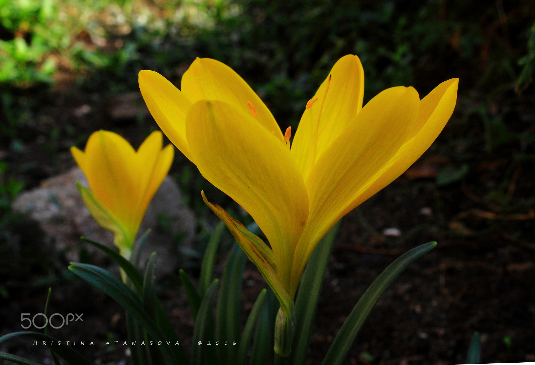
Along the camera's viewing axis, the green leaf at column 369, row 303 is 0.121 metres out.
The object referred to as the curved yellow petal at column 354, row 163 is roughly 0.039 metres long.
A straight line from the curved yellow petal at column 354, row 163 to the green leaf at column 369, row 303 would be 0.037 metres long.
When the gray rock and the curved yellow petal at column 354, row 163 are compared by distance to the camera, the closer is the curved yellow petal.
